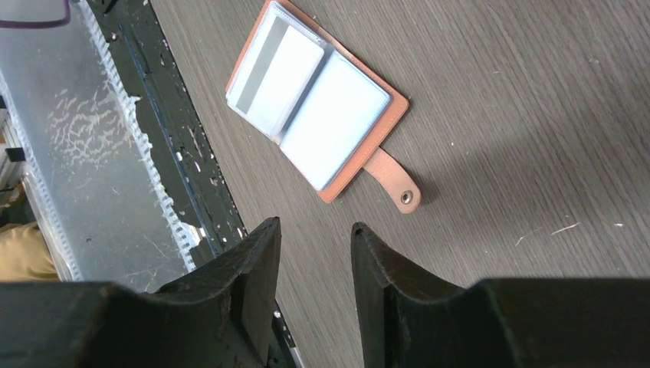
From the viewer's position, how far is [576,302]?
0.03 metres

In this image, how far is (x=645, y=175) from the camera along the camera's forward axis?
179mm

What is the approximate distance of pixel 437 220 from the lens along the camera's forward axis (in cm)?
24.4

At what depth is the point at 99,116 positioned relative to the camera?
47.1 cm

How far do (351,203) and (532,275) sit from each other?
13.8 centimetres

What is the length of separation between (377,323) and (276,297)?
0.29 m

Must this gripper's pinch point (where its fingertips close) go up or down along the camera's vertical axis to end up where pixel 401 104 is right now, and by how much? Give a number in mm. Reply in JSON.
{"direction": "up", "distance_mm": 77}

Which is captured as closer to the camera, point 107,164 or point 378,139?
point 378,139

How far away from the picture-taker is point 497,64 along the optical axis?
0.20 m

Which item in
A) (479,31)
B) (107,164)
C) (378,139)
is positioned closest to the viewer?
(479,31)

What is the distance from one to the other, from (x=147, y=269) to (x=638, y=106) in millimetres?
544

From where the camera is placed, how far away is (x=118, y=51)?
415mm

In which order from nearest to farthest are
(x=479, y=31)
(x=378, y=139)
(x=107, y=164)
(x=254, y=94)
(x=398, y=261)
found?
1. (x=398, y=261)
2. (x=479, y=31)
3. (x=378, y=139)
4. (x=254, y=94)
5. (x=107, y=164)

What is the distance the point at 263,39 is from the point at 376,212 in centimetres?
16.8

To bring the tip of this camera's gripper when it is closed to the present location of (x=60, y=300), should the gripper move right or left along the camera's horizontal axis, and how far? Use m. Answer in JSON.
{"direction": "left", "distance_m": 0.023}

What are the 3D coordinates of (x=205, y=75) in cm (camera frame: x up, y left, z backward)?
(11.8, 12.2, -34.6)

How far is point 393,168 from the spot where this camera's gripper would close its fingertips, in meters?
0.12

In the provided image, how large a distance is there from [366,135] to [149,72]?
29.7 cm

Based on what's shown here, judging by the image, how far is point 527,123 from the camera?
7.98 inches

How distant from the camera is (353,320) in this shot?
30.2 centimetres

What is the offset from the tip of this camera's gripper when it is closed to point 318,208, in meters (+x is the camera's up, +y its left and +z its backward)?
(0.000, -0.001, -0.150)

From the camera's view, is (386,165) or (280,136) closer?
(386,165)

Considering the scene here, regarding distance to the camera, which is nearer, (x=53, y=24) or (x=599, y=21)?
(x=599, y=21)

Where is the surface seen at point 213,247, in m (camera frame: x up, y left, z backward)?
(-0.069, 0.126, -0.389)

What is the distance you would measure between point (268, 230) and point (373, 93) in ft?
0.49

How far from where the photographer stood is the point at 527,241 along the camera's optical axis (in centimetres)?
21.5

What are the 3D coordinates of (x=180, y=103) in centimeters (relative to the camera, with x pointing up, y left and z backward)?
(9.7, 16.0, -37.6)
